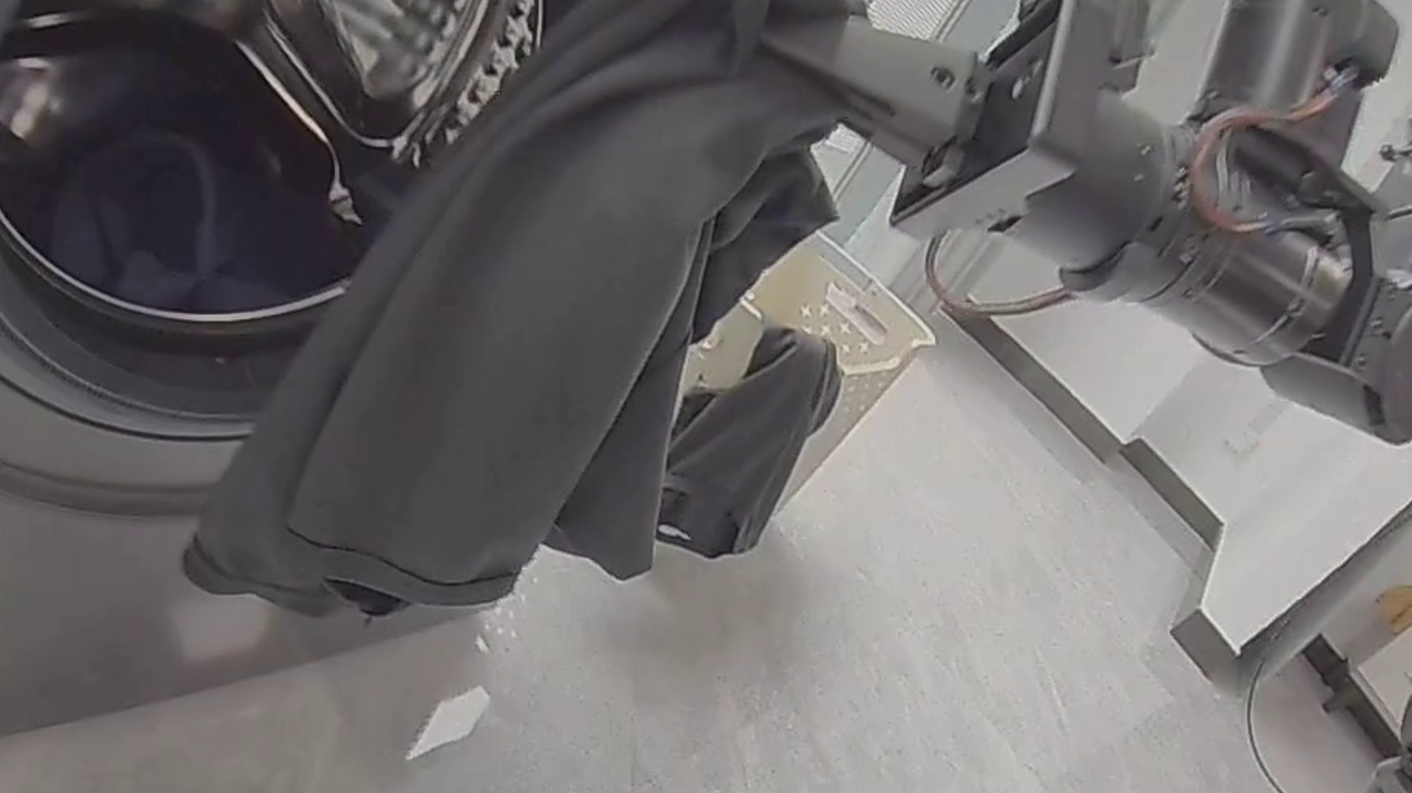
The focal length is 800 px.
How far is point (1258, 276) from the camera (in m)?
0.218
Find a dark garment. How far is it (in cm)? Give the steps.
Position in the image: (741, 434)
Endpoints: (679, 544), (800, 332)
Size in the image = √((800 − 679)² + (544 − 332)²) = 244 px
Actual size ≈ 24.4 cm
Depth = focal length × actual size / size in the image = 800 × 24.4 / 244 = 80.0 cm
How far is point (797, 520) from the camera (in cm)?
111.1
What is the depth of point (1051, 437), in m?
2.071
